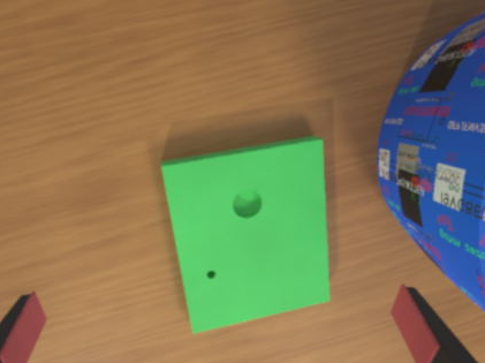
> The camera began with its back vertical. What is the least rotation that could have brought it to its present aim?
70 degrees
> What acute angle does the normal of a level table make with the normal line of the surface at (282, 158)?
0 degrees
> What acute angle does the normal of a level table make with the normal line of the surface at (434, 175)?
81 degrees
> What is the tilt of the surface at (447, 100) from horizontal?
80 degrees
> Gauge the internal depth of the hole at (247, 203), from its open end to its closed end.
0.2 in
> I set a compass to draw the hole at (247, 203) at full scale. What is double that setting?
0.6 in
